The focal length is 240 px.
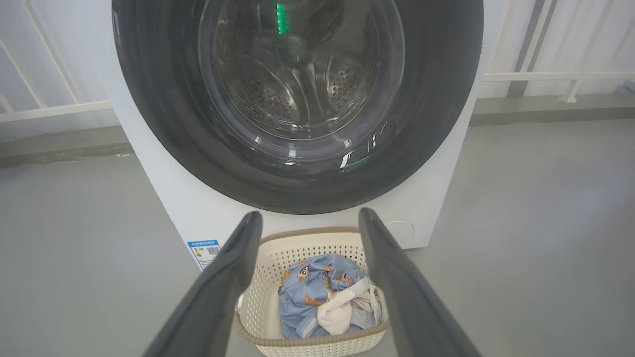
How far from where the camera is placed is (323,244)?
54.1 cm

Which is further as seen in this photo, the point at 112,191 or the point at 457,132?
the point at 112,191

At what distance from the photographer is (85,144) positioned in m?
1.089

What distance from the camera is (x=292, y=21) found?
1.155 feet

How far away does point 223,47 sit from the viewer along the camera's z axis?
345 millimetres

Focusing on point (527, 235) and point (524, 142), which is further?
point (524, 142)

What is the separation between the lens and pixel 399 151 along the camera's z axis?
39.9 centimetres

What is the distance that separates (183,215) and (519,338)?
2.231ft

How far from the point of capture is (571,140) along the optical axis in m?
1.068

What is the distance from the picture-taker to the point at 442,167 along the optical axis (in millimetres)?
470

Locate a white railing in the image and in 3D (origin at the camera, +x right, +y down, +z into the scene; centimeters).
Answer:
(546, 77), at (121.1, -51.3, 124.1)

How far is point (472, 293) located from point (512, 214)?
1.093ft

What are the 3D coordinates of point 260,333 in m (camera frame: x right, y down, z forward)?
(-0.099, 0.283, 0.433)

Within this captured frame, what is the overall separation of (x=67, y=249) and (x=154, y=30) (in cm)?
76.7

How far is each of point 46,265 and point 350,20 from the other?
96.5 centimetres

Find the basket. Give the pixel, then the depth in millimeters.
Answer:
(278, 258), 542 millimeters

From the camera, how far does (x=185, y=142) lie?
0.362 metres

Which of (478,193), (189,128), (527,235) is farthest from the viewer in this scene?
(478,193)

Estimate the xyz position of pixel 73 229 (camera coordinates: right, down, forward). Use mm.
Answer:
(-767, 173, 748)
